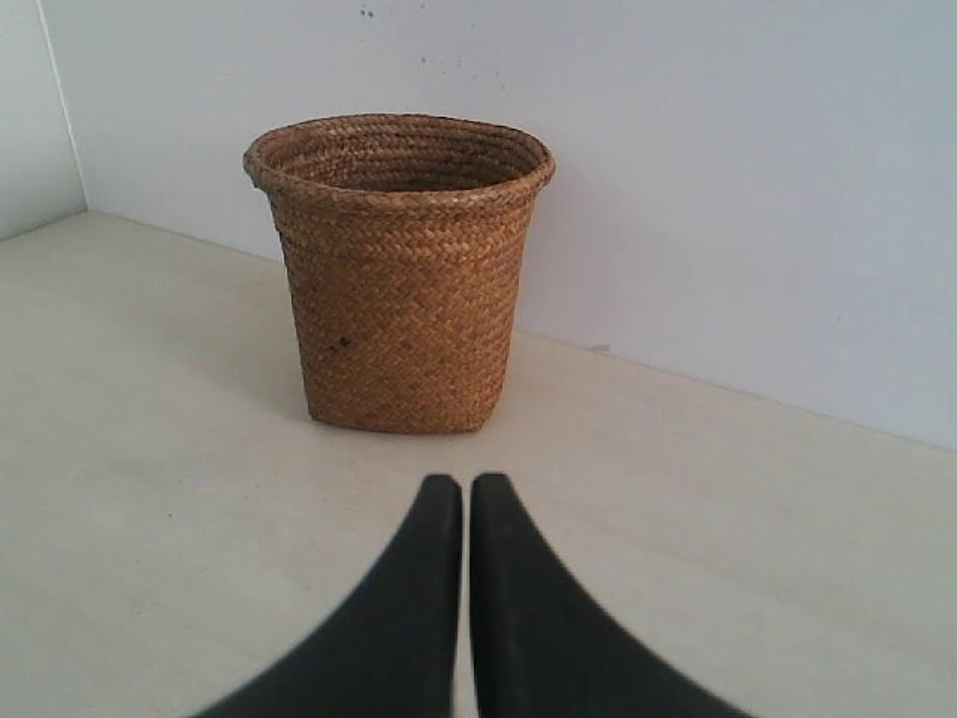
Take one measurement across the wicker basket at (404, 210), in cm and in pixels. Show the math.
Actual size ~ 30.9 cm
Edges: (399, 115), (399, 431)
Size in pixels = 431 - 115 = 316 px
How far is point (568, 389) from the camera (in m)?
0.738
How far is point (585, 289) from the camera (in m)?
0.768
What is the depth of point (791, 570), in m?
0.539
